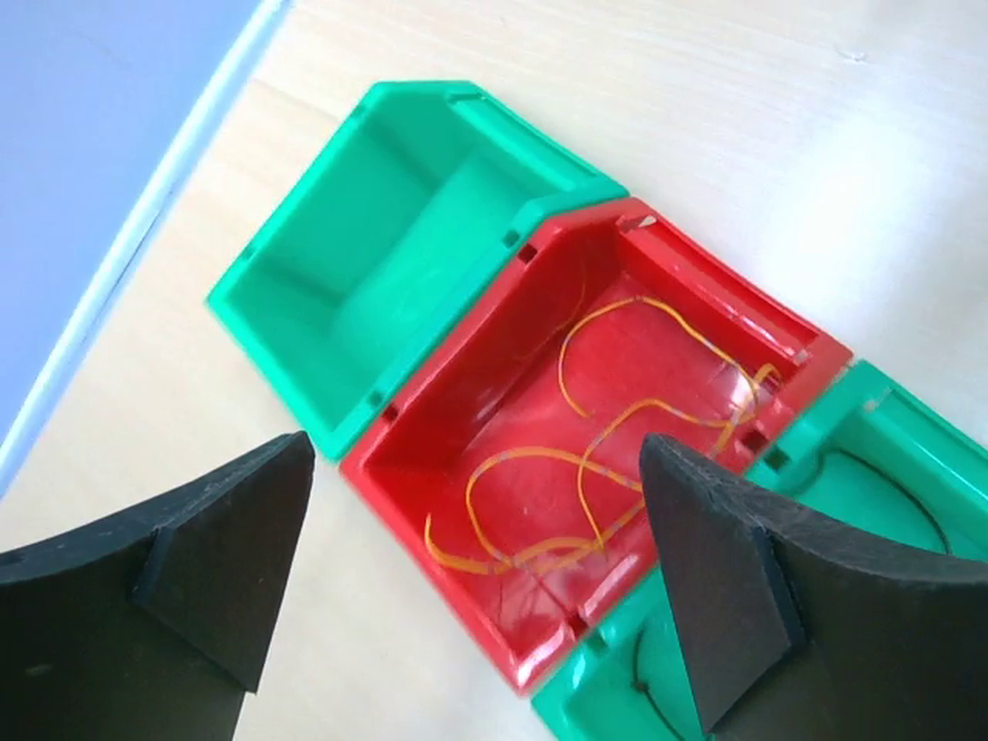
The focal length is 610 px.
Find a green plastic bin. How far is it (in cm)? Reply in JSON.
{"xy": [429, 186], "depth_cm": 34.4}
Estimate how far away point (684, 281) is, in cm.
25.8
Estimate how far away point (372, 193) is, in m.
0.325
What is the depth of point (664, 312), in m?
0.299
